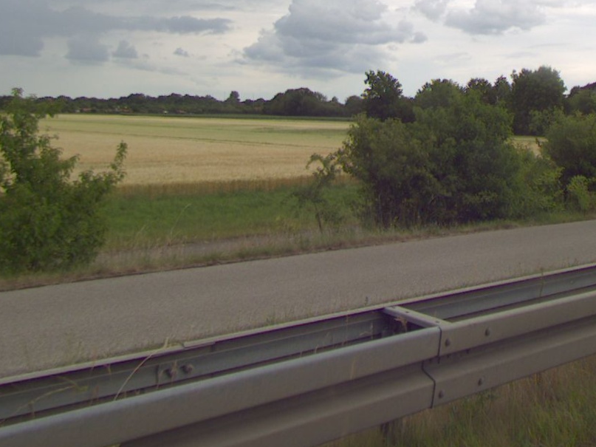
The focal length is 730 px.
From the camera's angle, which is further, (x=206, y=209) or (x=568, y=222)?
(x=206, y=209)

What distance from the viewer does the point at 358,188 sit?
1325 cm

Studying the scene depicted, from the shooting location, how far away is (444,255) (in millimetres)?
8872

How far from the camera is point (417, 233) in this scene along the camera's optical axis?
414 inches

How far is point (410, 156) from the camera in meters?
12.4

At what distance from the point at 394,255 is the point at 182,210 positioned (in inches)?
489

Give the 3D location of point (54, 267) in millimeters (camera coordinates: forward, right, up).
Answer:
(8952, -2759, -459)

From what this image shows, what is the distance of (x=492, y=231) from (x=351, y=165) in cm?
295

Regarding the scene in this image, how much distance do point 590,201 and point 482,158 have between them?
97.6 inches

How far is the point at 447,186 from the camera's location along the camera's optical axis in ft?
41.1

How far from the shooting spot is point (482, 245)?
9.58 m

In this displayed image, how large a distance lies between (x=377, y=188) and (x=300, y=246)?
13.1 ft

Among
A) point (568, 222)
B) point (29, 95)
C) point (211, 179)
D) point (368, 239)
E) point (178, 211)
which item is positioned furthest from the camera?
point (211, 179)

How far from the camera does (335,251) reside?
9.17m

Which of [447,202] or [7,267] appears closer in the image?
[7,267]

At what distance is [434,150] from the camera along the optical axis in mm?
12557

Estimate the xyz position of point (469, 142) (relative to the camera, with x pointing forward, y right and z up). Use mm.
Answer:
(12680, 3042, 1368)

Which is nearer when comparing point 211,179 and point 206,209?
point 206,209

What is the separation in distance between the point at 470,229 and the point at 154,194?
44.6 feet

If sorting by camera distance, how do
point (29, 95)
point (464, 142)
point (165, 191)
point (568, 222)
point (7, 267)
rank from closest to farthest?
point (7, 267) < point (29, 95) < point (568, 222) < point (464, 142) < point (165, 191)

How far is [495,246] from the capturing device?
31.4 ft

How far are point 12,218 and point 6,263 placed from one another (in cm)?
47

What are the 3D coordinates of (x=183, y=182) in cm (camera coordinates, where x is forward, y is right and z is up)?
(2343, -349, 126)
